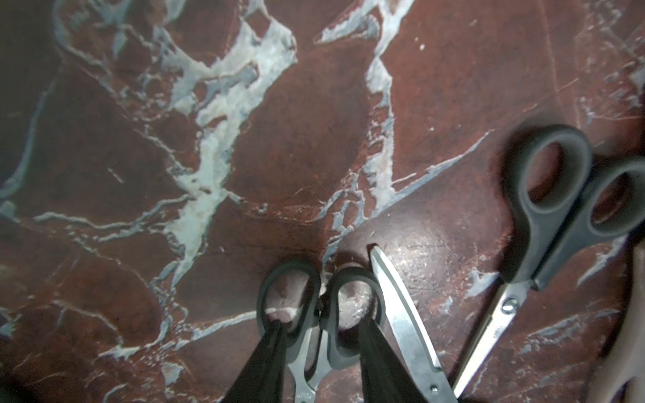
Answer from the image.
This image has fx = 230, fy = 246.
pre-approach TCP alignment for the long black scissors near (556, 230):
right 10.2cm, then up 3.3cm
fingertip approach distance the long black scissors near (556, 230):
2.0cm
